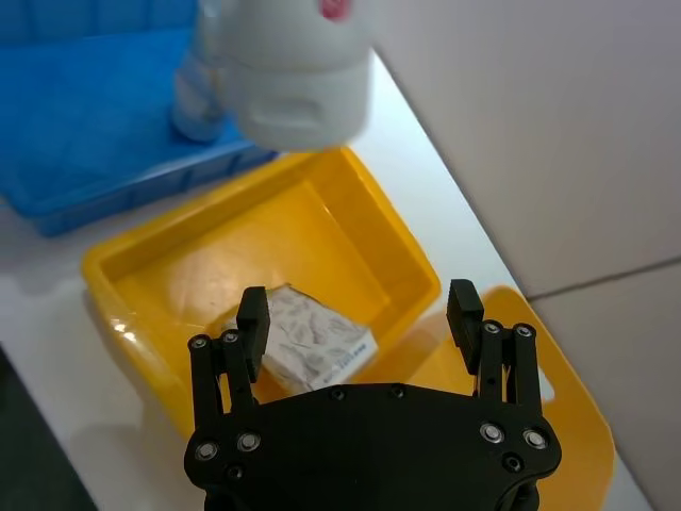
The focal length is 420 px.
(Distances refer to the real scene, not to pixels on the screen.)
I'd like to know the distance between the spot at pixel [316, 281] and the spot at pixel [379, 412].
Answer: 28.8cm.
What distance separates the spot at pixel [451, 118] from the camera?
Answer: 59.0cm.
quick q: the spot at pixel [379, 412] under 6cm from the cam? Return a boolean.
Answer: False
